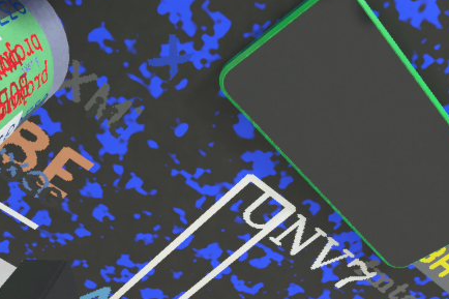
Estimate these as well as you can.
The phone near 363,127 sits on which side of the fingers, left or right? Right.
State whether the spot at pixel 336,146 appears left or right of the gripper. I'd say right.
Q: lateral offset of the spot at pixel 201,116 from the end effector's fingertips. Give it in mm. Should be 42 mm left.
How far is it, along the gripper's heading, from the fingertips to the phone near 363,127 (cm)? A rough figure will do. Around 11 cm forward.
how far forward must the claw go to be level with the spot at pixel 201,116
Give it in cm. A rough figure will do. It's 12 cm.
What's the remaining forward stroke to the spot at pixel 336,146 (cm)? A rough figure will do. 11 cm or so.
